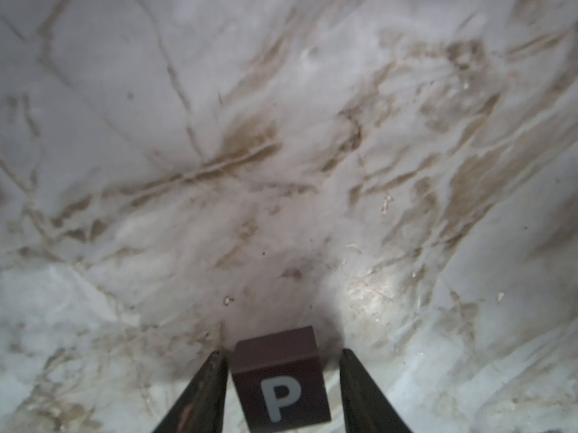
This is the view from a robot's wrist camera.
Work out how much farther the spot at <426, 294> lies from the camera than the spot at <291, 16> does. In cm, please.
2.2 centimetres.
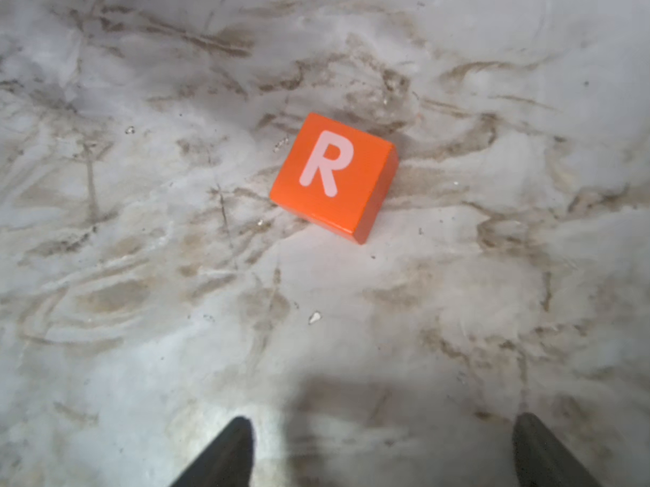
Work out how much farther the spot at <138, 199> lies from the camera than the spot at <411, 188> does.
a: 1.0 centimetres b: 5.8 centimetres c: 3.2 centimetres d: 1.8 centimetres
c
